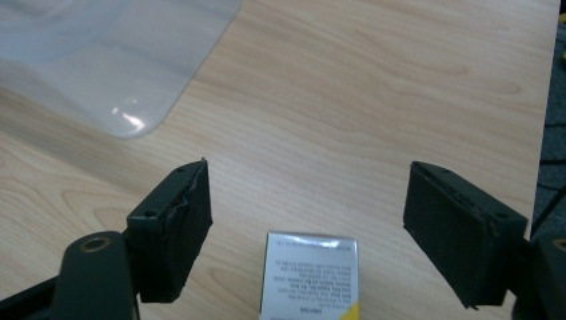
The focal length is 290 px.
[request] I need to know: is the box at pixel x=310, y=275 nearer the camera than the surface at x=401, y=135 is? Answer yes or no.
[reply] Yes
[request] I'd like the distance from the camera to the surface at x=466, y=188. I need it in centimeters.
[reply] Approximately 7.8 centimeters
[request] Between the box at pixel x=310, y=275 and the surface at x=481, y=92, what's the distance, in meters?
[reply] Approximately 0.204 meters
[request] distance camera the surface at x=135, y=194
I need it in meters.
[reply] Approximately 0.197 meters
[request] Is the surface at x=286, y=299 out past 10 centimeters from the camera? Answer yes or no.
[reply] Yes
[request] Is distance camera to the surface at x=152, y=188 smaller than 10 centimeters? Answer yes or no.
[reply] No
